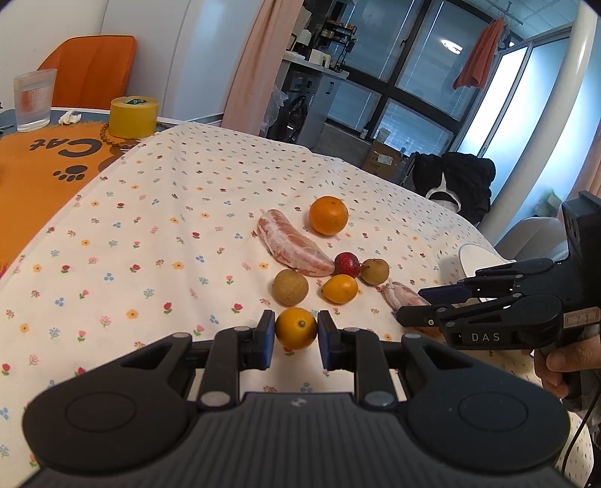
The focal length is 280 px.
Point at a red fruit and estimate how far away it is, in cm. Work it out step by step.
Location: (347, 263)
Endpoints: (334, 261), (360, 267)
Size in pixels = sqrt((360 - 334)^2 + (267 - 261)^2) = 27 px
True size ≈ 2.5 cm
Distance = focal length * true size / size in pixels = 280 * 2.5 / 27 = 25.9 cm
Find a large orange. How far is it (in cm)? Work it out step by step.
Location: (328, 214)
Endpoints: (308, 215), (348, 215)
Size in pixels = 348 - 308 = 40 px
True size ≈ 4.1 cm
Distance = focal length * true size / size in pixels = 280 * 4.1 / 40 = 28.7 cm
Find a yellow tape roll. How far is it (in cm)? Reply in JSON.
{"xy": [132, 119], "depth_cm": 32.0}
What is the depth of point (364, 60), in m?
2.280
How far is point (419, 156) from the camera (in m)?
1.199
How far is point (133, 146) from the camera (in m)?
0.320
